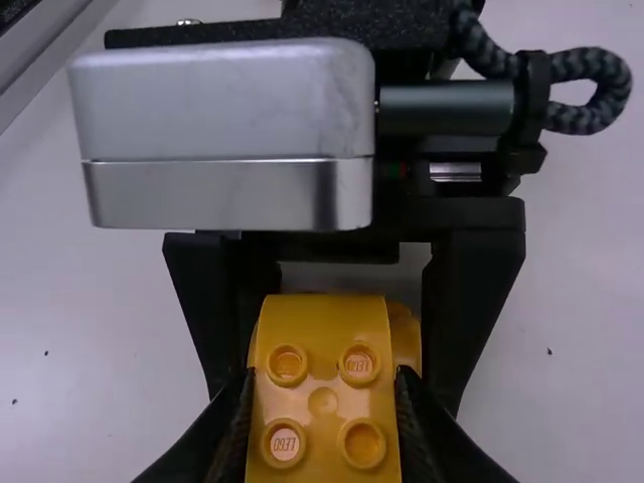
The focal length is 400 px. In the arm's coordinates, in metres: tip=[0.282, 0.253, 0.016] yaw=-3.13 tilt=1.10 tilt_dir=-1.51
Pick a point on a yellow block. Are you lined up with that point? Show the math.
Yellow block: at (322, 403)
Going straight down, the gripper lands at: (326, 390)
Gap right in the image ≈ -0.001 m
Gap up in the image ≈ -0.005 m
Image right, in the arm's axes = (cos(yaw), sin(yaw)) = (cos(-3.13), sin(-3.13)) = (-1.000, -0.012)
Image up, in the arm's axes = (-sin(yaw), cos(yaw)) = (0.012, -1.000)
Move = gap right · image right + gap up · image up = -0.001 · (-1.000, -0.012) + (-0.005) · (0.012, -1.000) = (0.001, 0.005) m
Goal = tip + move = (0.282, 0.253) + (0.001, 0.005) = (0.283, 0.258) m
Distance to move = √(0.001² + 0.005²) = 0.005 m
Lined up (within 0.02 m)? 0.005 < 0.02, so yes
